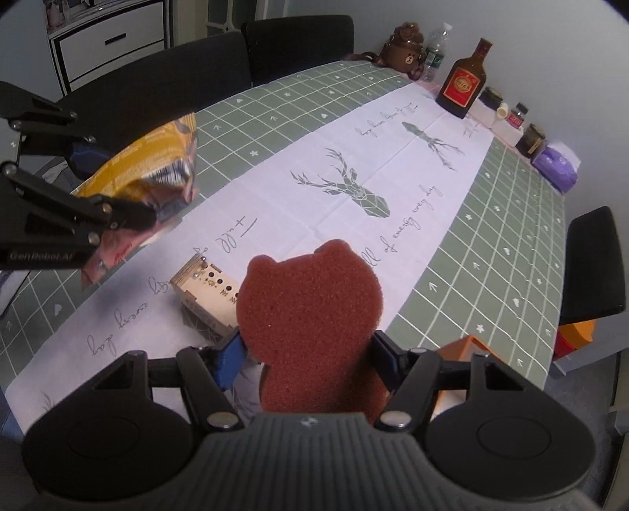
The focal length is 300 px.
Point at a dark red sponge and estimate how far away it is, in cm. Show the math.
Pixel: (309, 313)
Opposite edges: (241, 335), (375, 329)
Apparent span = sqrt((375 - 241)^2 + (335 - 329)^2) = 134 px
Real span ≈ 6.0 cm
Distance = focal length * real span / apparent span = 300 * 6.0 / 134 = 13.4 cm
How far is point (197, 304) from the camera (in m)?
0.253
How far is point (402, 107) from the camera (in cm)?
62.1
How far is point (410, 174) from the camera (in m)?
0.493
